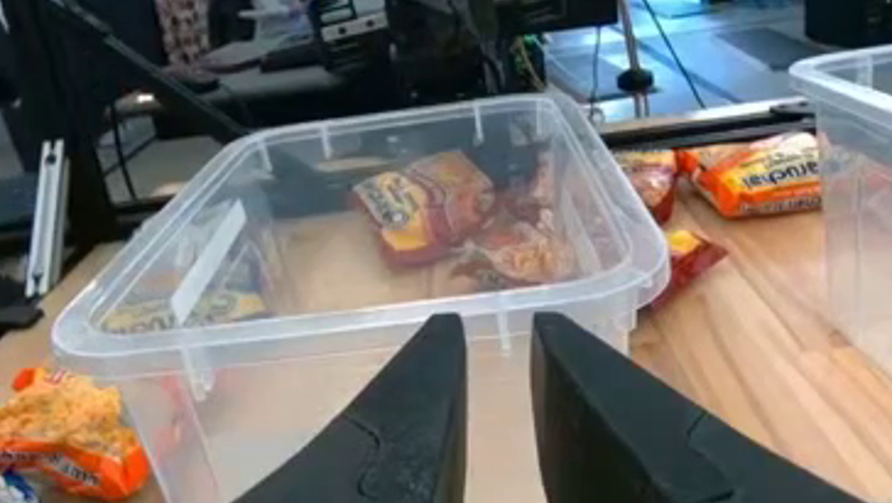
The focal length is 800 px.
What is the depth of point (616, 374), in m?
0.085
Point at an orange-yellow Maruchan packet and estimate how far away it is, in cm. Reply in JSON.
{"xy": [52, 433], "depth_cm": 39.6}
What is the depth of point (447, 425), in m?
0.073
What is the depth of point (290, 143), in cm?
43.9
